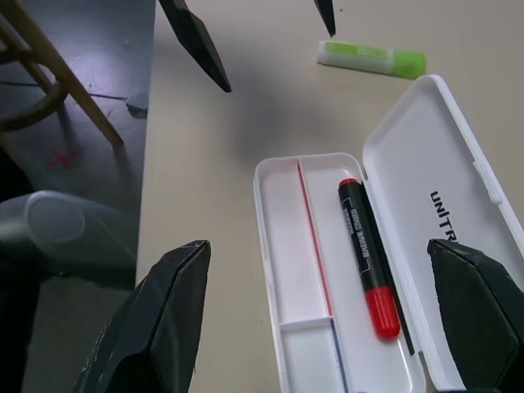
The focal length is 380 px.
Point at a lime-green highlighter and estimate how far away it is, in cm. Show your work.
Pixel: (371, 57)
Edges: (319, 51), (426, 67)
Size in the image = sqrt((426 - 319)**2 + (67 - 51)**2) = 108 px
True size ~ 10.7 cm
Depth = focal length * true size / size in the image = 380 * 10.7 / 108 = 37.6 cm
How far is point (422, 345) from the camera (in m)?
0.230
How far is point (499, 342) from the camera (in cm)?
8.1
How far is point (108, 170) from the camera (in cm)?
127.5
